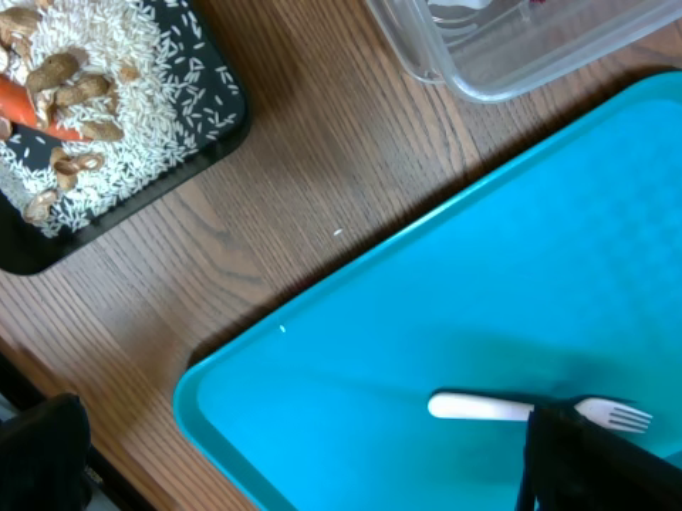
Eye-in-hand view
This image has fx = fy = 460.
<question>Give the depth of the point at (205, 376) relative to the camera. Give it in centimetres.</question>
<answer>34.0 cm.</answer>
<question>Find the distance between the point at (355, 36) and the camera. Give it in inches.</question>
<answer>It's about 10.4 in away.</answer>
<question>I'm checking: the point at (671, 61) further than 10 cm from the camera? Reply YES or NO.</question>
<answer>YES.</answer>
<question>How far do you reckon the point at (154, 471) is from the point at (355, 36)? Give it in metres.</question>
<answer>Looks like 0.365 m.</answer>
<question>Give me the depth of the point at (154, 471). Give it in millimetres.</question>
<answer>Estimated at 374 mm.</answer>
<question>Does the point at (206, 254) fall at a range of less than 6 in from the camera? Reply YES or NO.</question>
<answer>NO.</answer>
